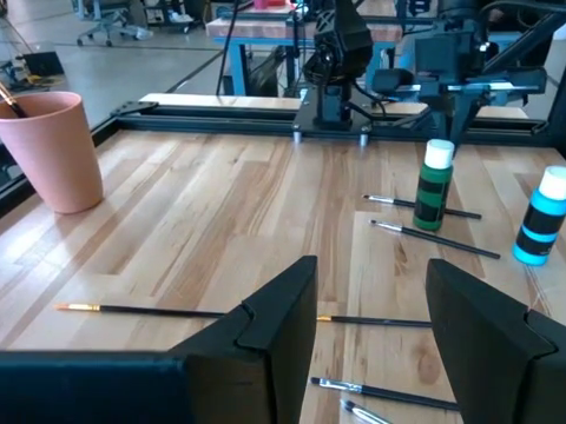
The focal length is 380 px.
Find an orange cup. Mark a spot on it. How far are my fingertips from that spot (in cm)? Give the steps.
Where the fingertips would meet: at (375, 281), depth ≈ 11.0 cm
Orange cup: at (47, 148), depth ≈ 39.2 cm
Forward = object depth − fingertip depth = 39.2 − 11.0 = 28.2 cm
Right of the fingertips ≈ -31.3 cm
Down from the fingertips ≈ -8.8 cm
Straight-line distance = √(forward² + right² + down²) = √(28.2² + (-31.3)² + (-8.8)²) = 43.0 cm
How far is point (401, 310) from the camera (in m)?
0.337
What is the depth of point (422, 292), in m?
0.355
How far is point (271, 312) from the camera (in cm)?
7.2
